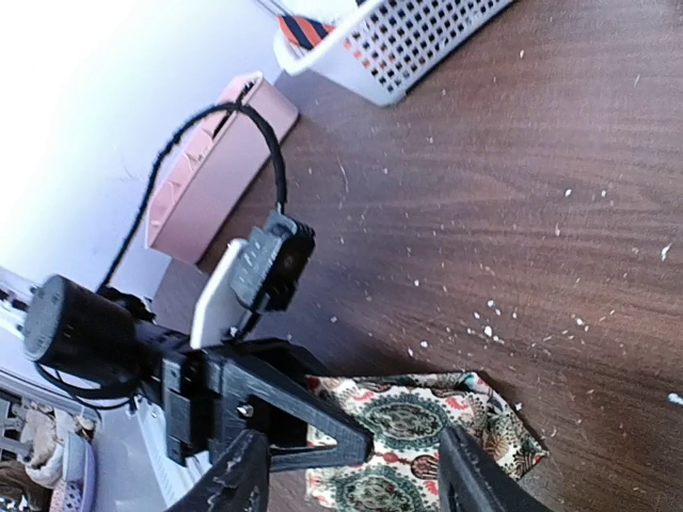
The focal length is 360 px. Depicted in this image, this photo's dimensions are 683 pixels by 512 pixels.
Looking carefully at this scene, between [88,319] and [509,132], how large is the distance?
0.963 feet

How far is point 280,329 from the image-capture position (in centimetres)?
30.9

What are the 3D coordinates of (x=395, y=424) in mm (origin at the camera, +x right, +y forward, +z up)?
(21, 145, -74)

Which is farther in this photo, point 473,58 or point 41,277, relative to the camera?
point 41,277

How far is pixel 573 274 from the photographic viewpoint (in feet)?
0.520

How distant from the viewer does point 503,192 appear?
0.211 metres

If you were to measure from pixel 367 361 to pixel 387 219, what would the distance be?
108 millimetres

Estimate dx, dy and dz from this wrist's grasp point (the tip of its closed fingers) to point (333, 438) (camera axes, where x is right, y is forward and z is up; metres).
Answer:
(-0.008, 0.065, -0.033)

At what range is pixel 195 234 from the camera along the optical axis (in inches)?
19.46

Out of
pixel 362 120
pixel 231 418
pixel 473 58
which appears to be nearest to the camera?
pixel 231 418

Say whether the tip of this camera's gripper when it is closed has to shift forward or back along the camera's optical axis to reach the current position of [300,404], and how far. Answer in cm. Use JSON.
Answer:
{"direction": "forward", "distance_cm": 6.1}

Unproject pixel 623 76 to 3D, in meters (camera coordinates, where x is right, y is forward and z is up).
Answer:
(0.185, 0.172, 0.119)

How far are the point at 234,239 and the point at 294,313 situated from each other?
7.99 inches

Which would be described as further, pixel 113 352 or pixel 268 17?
pixel 268 17

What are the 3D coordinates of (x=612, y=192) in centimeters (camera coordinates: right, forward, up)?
(14.4, 15.8, 3.3)

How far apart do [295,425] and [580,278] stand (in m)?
0.170

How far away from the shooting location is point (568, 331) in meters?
0.149

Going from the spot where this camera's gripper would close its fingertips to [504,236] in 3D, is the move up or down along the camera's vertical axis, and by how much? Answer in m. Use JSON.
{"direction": "up", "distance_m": 0.065}

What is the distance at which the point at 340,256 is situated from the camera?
0.294 meters

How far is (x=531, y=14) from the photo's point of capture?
0.847 ft

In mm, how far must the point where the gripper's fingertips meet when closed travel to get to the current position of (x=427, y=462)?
61

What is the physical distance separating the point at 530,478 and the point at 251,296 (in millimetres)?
165

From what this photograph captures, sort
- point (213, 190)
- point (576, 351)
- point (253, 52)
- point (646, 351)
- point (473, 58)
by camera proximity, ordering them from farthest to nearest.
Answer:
point (253, 52), point (213, 190), point (473, 58), point (576, 351), point (646, 351)

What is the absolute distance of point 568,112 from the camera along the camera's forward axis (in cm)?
19.6

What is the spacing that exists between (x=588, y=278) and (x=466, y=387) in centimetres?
8.3

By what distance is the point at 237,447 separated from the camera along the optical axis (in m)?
0.079

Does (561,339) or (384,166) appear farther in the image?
(384,166)
